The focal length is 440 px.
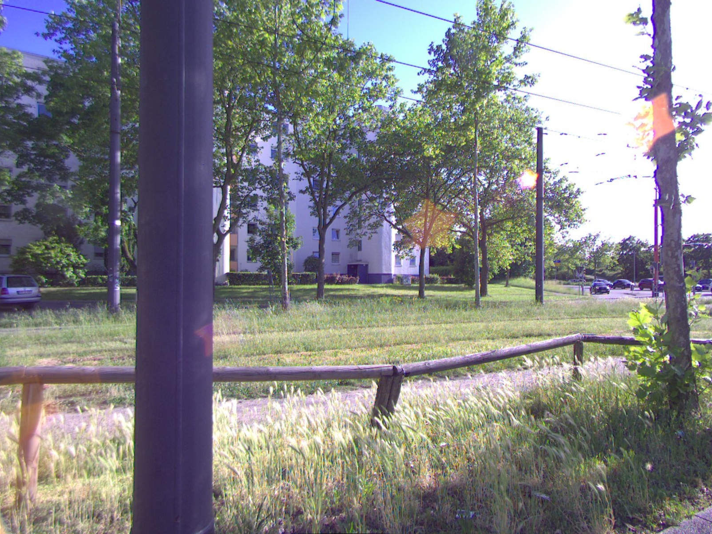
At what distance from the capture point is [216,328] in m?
10.5

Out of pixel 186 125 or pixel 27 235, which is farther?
pixel 27 235

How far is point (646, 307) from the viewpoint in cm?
439

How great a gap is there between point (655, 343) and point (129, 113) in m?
5.01

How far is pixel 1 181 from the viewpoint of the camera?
28.9 meters

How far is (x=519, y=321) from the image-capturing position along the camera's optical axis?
1181 centimetres

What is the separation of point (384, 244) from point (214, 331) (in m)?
43.0

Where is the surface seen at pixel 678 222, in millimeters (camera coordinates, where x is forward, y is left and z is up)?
(4376, -3177, 419)

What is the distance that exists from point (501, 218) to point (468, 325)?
30.6 m

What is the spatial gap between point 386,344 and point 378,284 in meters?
33.6

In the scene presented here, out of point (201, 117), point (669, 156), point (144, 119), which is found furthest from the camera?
point (669, 156)

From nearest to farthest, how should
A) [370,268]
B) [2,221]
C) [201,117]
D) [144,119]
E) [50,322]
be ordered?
[144,119] → [201,117] → [50,322] → [2,221] → [370,268]

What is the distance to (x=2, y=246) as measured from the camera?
34609 millimetres

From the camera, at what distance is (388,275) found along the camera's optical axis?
2066 inches

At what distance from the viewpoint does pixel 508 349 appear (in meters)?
7.63

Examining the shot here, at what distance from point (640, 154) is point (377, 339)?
5665mm

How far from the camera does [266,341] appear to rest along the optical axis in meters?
8.44

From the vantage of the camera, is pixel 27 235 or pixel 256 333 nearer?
pixel 256 333

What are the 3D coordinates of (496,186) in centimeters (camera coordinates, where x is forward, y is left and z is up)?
(3434, -1096, 601)

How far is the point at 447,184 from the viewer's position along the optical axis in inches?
1410

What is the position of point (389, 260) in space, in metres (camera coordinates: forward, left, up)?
(52.59, -3.94, 0.77)

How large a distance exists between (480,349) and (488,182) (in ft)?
88.5

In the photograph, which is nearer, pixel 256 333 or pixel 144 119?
pixel 144 119
